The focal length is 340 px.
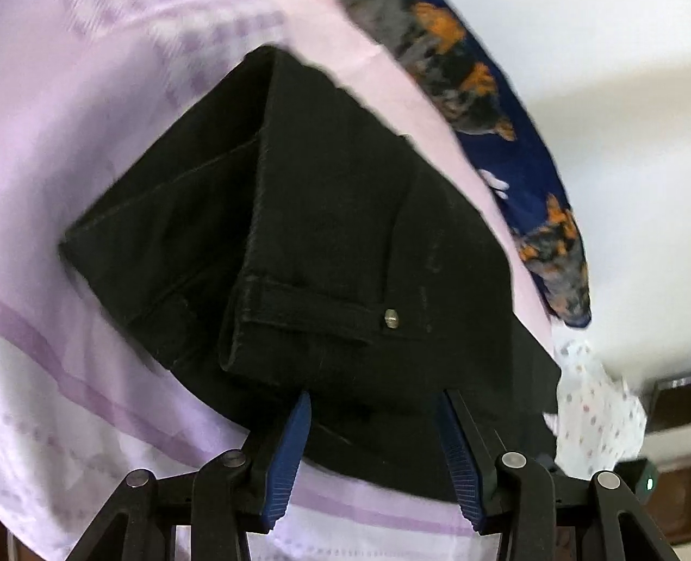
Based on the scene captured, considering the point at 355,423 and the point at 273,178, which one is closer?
the point at 273,178

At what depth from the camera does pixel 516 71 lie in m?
0.447

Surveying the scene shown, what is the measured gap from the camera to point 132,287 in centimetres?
10.2

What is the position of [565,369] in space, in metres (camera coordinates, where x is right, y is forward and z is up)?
(0.711, 0.889, -0.280)

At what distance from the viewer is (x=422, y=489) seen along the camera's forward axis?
19.2cm

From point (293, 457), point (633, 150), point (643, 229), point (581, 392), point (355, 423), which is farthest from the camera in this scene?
point (581, 392)

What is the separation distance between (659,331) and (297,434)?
1310mm

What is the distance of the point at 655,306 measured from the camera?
711mm

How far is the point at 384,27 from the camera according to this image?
1.083 feet

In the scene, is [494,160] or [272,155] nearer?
[272,155]

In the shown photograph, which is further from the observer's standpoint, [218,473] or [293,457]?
[293,457]

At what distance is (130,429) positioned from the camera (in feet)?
0.303

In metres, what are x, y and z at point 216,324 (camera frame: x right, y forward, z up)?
(-0.050, 0.120, -0.016)

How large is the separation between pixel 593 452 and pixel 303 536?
47.75 inches

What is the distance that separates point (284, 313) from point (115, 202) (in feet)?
0.258

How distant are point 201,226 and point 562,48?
619 millimetres

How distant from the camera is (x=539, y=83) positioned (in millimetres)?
447

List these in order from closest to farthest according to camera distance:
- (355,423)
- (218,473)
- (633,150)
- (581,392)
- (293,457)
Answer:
(218,473) → (293,457) → (355,423) → (633,150) → (581,392)

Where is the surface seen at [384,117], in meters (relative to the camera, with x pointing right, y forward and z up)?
(0.035, 0.296, 0.158)

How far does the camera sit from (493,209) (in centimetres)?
51.5

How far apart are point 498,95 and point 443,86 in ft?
0.289

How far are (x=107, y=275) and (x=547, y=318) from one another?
33.76 inches

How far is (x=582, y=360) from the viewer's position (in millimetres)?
912
